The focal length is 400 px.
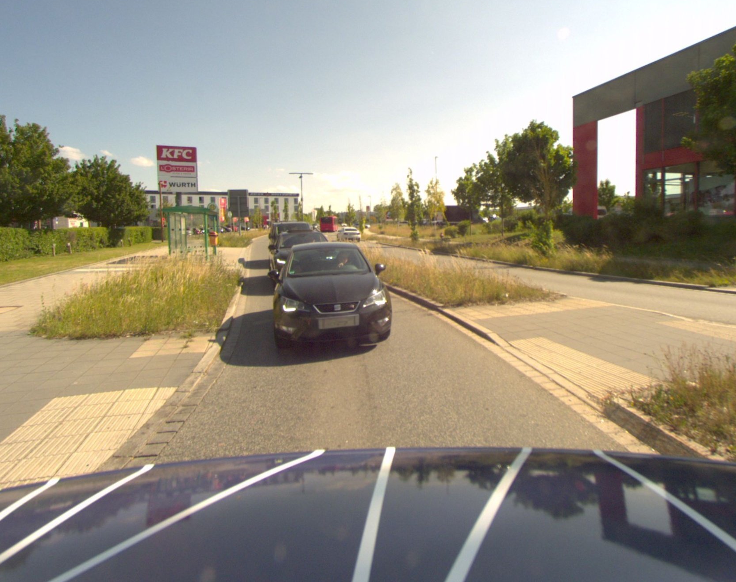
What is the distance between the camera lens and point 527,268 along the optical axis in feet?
53.4

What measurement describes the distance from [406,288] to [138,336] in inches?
228

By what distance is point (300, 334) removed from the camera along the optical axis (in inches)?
200

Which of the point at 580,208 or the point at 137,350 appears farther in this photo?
the point at 580,208

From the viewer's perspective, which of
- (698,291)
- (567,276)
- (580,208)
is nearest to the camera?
(698,291)

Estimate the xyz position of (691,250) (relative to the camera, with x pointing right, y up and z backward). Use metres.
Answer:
(14.28, 1.79, -16.82)

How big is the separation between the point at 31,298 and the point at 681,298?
15815 mm

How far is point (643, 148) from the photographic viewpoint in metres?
26.2

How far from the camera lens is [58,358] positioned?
236 inches

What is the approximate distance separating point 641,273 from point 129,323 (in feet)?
43.1

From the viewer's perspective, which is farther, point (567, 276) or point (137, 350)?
point (567, 276)

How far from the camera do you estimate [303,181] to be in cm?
4212

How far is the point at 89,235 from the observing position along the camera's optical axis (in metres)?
26.1

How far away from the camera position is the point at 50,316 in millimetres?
8383

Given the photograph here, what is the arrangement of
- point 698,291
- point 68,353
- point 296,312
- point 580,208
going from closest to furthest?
1. point 296,312
2. point 68,353
3. point 698,291
4. point 580,208

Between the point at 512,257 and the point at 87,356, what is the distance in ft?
52.8

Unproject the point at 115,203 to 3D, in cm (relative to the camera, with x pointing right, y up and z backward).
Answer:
(-1733, 613, -2848)

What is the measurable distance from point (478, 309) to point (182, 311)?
18.7ft

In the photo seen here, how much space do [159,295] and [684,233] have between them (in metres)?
23.3

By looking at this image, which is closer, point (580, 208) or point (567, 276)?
point (567, 276)

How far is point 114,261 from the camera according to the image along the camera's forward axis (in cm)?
1960

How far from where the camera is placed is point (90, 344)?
6.44 metres

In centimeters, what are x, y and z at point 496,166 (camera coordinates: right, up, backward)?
(1041, 993, -3076)
